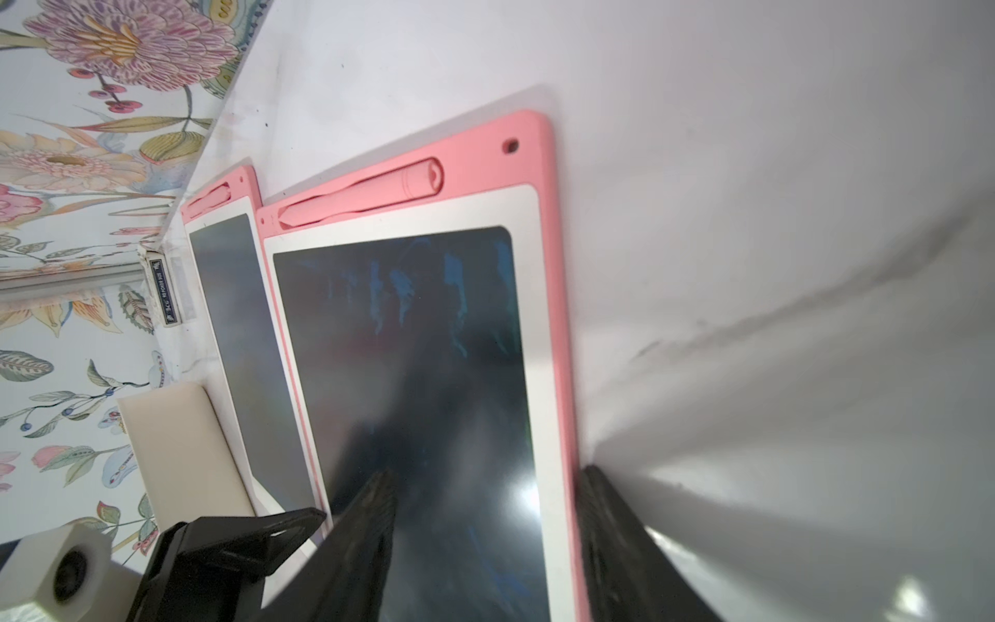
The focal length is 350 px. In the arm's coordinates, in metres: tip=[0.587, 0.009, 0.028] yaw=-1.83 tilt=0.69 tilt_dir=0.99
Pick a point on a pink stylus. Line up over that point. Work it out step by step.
Pink stylus: at (412, 182)
Where the gripper would land: (516, 468)
Offset right in the image: about -0.037 m
Offset up in the image: about 0.078 m
Image right, in the arm's axes = (cos(yaw), sin(yaw)) = (cos(-1.83), sin(-1.83)) = (-0.256, -0.967)
Image up, in the arm's axes = (-sin(yaw), cos(yaw)) = (0.967, -0.256)
Move = offset right * image right + offset up * image up = -0.037 * (-0.256, -0.967) + 0.078 * (0.967, -0.256) = (0.085, 0.016) m
New position = tip + move = (0.587, 0.009) + (0.085, 0.016) = (0.672, 0.025) m
Length of the move = sqrt(0.085^2 + 0.016^2) = 0.086 m
Already lined up (within 0.02 m)? 0.086 >= 0.02, so no
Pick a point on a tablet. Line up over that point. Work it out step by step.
Tablet: at (219, 225)
Where the gripper would land: (516, 468)
Offset right in the image: about -0.261 m
Offset up in the image: about 0.054 m
Image right, in the arm's axes = (cos(yaw), sin(yaw)) = (cos(-1.83), sin(-1.83)) = (-0.256, -0.967)
Image up, in the arm's axes = (-sin(yaw), cos(yaw)) = (0.967, -0.256)
Move = offset right * image right + offset up * image up = -0.261 * (-0.256, -0.967) + 0.054 * (0.967, -0.256) = (0.119, 0.239) m
New position = tip + move = (0.587, 0.009) + (0.119, 0.239) = (0.706, 0.248) m
Length of the move = sqrt(0.119^2 + 0.239^2) = 0.267 m
Already lined up (within 0.02 m)? 0.267 >= 0.02, so no
